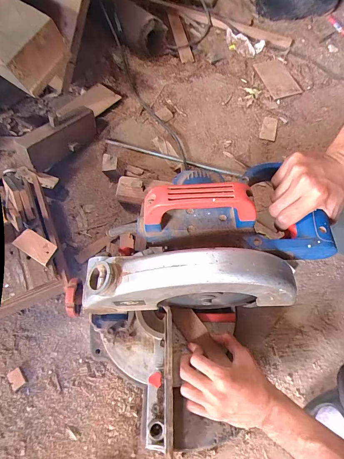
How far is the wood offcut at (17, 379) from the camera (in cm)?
44.5
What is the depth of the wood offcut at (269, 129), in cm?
71.9
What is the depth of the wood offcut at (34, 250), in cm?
44.0
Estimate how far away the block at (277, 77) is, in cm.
79.8
